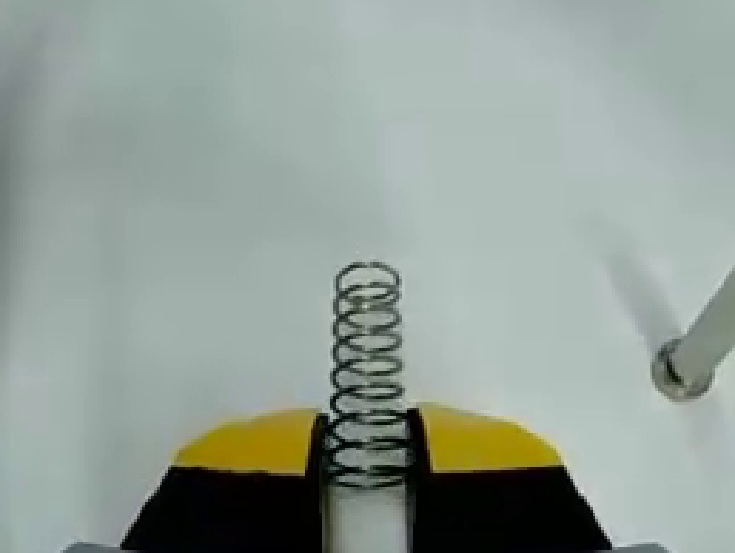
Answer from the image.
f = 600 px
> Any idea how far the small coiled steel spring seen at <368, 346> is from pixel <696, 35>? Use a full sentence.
The actual distance between the small coiled steel spring seen at <368, 346> and pixel <696, 35> is close to 20.2 cm.
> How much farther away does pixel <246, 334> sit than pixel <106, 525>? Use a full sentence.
Subtracting the depth of pixel <106, 525> from that of pixel <246, 334> gives 2.9 cm.
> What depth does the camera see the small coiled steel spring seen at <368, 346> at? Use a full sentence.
The camera sees the small coiled steel spring seen at <368, 346> at a depth of 14.7 cm.
